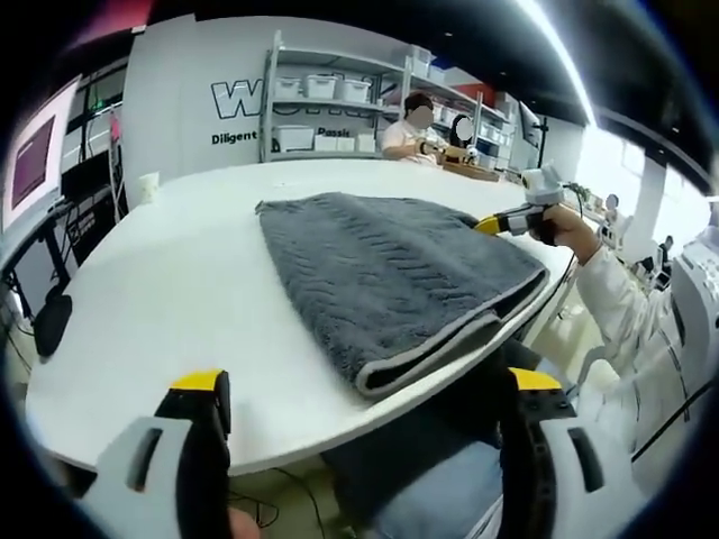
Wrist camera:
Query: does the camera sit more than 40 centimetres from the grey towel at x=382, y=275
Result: no
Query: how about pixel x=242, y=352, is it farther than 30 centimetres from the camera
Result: no
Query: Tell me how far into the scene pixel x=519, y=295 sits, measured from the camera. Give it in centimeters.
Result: around 22.1 centimetres
